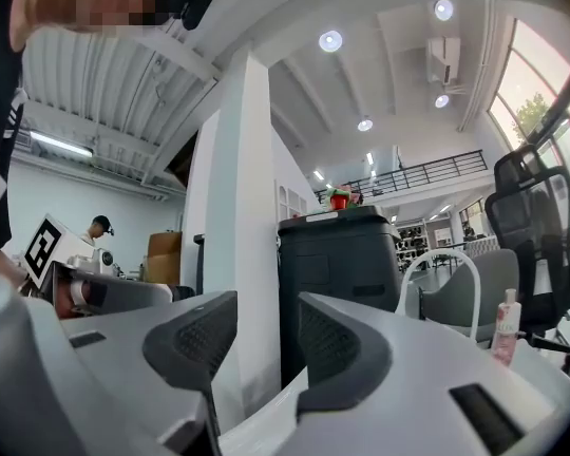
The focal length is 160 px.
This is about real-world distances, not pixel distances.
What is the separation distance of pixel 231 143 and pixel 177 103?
1700 millimetres

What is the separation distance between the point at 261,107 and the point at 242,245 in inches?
32.00

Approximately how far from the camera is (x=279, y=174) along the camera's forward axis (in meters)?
2.337

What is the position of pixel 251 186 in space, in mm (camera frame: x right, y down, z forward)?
(-136, -171, 632)

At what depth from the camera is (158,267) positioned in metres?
1.199

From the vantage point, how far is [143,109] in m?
1.268

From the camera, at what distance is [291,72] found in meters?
3.093

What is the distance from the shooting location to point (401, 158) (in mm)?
4764

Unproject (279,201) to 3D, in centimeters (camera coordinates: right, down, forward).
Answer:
(-7.7, -36.7, 215.3)

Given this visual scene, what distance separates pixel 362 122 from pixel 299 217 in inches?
224.95

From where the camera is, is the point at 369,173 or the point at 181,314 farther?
the point at 369,173

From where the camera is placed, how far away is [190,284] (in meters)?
1.208

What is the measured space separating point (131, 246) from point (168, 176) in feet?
6.113

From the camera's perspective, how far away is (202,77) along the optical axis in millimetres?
1007

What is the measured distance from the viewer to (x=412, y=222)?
519.0cm

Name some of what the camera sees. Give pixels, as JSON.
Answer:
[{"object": "large window", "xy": [556, 93]}]

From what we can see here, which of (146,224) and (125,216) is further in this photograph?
(146,224)
